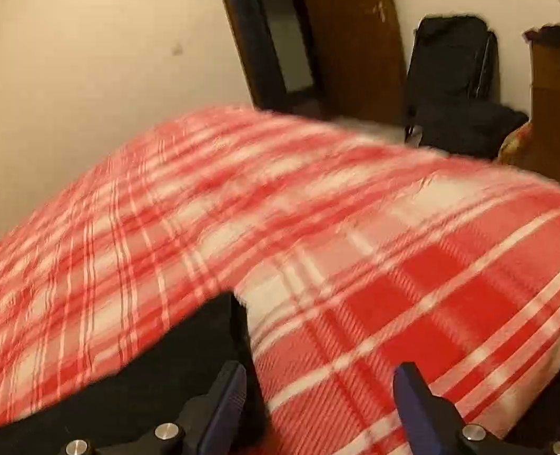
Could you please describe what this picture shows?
A gripper is held over a red and white plaid cloth with a piece of black fabric on it, in a room with a dark wooden door and a black seat in the background.
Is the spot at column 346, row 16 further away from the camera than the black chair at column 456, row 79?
Yes.
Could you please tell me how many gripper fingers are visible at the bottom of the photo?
Two fingers.
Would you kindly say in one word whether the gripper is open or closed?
Open
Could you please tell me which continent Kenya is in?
Kenya is in Africa.
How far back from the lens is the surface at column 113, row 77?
1.93 metres.
